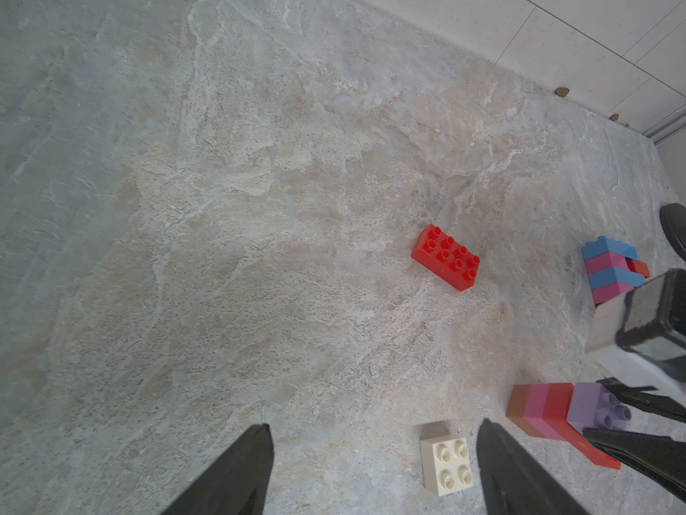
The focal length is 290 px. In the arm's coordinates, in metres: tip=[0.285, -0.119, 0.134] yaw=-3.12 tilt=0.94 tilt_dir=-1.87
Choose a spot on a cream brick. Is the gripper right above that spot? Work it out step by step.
Cream brick: at (446, 459)
Spot straight below the gripper: (307, 417)
Gap right in the image ≈ 0.101 m
Gap up in the image ≈ -0.028 m
Image right, in the arm's axes = (cos(yaw), sin(yaw)) = (cos(-3.12), sin(-3.12)) = (-1.000, -0.022)
Image up, in the arm's axes = (-sin(yaw), cos(yaw)) = (0.022, -1.000)
Move = gap right · image right + gap up · image up = 0.101 · (-1.000, -0.022) + (-0.028) · (0.022, -1.000) = (-0.102, 0.026) m
New position = tip + move = (0.285, -0.119) + (-0.102, 0.026) = (0.183, -0.093) m
Length of the move = √((-0.102)² + 0.026²) = 0.105 m
Lined up (within 0.02 m)? 0.105 ≥ 0.02, so no
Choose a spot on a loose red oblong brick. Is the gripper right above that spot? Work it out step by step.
Loose red oblong brick: at (446, 258)
Spot straight below the gripper: (307, 417)
Gap right in the image ≈ 0.109 m
Gap up in the image ≈ 0.120 m
Image right, in the arm's axes = (cos(yaw), sin(yaw)) = (cos(-3.12), sin(-3.12)) = (-1.000, -0.022)
Image up, in the arm's axes = (-sin(yaw), cos(yaw)) = (0.022, -1.000)
Move = gap right · image right + gap up · image up = 0.109 · (-1.000, -0.022) + 0.120 · (0.022, -1.000) = (-0.106, -0.122) m
New position = tip + move = (0.285, -0.119) + (-0.106, -0.122) = (0.179, -0.241) m
Length of the move = √((-0.106)² + (-0.122)²) = 0.162 m
Lined up (within 0.02 m)? 0.162 ≥ 0.02, so no
